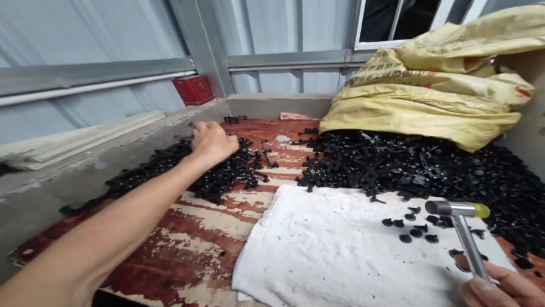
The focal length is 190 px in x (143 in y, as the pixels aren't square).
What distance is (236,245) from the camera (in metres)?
0.305

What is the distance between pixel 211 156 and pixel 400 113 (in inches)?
17.41

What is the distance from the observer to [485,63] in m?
0.398

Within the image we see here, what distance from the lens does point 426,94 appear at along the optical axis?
1.364 feet

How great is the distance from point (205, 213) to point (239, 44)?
2.945ft

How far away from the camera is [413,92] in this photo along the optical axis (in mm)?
433

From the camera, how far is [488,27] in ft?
1.421

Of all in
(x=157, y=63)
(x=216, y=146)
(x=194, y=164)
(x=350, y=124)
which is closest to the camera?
(x=194, y=164)

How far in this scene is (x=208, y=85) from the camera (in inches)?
33.69

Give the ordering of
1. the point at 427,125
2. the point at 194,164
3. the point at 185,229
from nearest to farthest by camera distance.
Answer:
1. the point at 194,164
2. the point at 185,229
3. the point at 427,125

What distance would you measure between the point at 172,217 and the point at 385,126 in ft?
1.766

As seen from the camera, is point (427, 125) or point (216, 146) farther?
point (427, 125)

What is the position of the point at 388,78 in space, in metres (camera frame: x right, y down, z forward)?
(0.298, -0.253, 0.467)

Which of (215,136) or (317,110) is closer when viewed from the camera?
(215,136)

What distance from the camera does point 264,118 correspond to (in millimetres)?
883

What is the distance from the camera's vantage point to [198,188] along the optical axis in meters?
0.412

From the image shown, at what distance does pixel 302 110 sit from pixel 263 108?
0.183 metres

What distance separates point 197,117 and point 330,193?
0.608m

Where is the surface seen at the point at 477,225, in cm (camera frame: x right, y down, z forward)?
(32.3, 14.9, 26.3)

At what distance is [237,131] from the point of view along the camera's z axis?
777 millimetres

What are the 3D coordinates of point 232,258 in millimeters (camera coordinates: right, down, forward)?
(-61, 216, 283)

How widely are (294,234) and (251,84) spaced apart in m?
0.919

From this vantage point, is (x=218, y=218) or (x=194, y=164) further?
(x=218, y=218)
